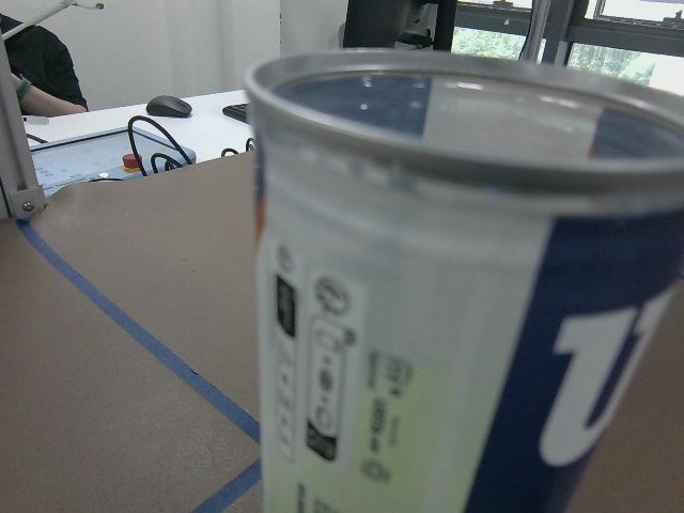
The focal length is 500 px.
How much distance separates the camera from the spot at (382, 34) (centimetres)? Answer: It's about 100.1 centimetres away.
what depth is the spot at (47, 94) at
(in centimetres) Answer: Looks like 134.4 centimetres.
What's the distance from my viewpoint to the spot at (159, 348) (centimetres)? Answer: That's 33.3 centimetres.
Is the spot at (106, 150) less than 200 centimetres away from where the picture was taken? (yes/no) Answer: yes
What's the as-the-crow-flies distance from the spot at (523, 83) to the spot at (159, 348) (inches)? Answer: ~10.7 inches
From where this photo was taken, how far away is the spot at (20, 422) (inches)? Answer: 10.8 inches.
